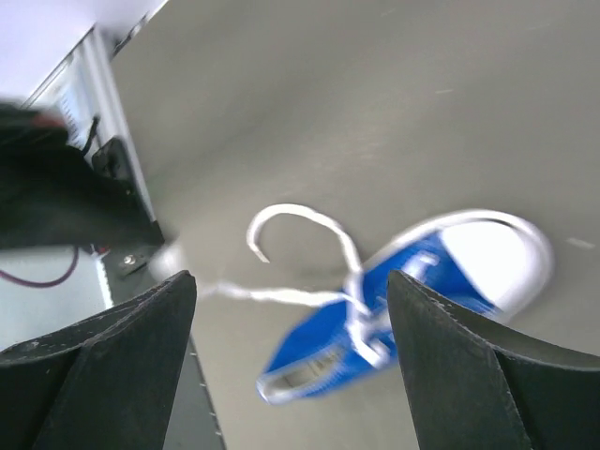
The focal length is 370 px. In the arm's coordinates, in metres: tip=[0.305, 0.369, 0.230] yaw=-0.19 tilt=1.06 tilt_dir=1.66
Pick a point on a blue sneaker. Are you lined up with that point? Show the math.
Blue sneaker: pixel (486, 260)
Where the gripper would land if lowered straight down: (395, 275)
Gap right in the image ~ 0.076 m
Gap up in the image ~ 0.013 m
Image right, in the arm's axes = (cos(yaw), sin(yaw)) = (cos(-0.19), sin(-0.19)) = (0.982, -0.189)
Image up, in the arm's axes = (-sin(yaw), cos(yaw)) = (0.189, 0.982)
Move = gap right * image right + gap up * image up = 0.076 * (0.982, -0.189) + 0.013 * (0.189, 0.982) = (0.077, -0.002) m
Goal = tip + move = (0.305, 0.369) + (0.077, -0.002) = (0.382, 0.367) m
Length of the move = sqrt(0.077**2 + (-0.002)**2) = 0.077 m
Lined up (within 0.02 m)? 0.077 >= 0.02, so no
